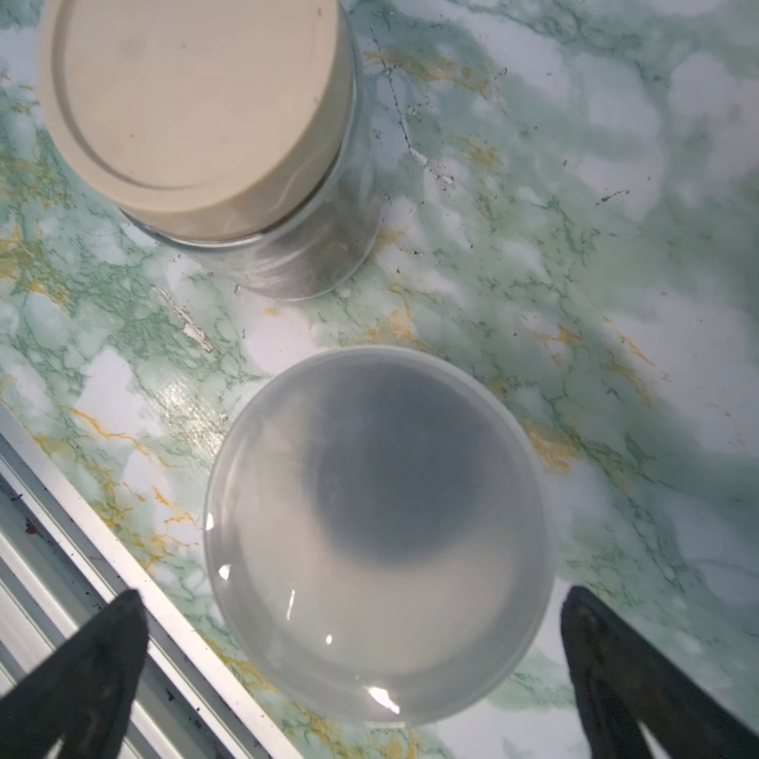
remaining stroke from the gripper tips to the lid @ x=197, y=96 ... 6cm.
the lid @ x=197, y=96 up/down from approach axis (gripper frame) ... Up 10cm.
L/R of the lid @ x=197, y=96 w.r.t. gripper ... Left.
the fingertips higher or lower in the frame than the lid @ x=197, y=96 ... Lower.
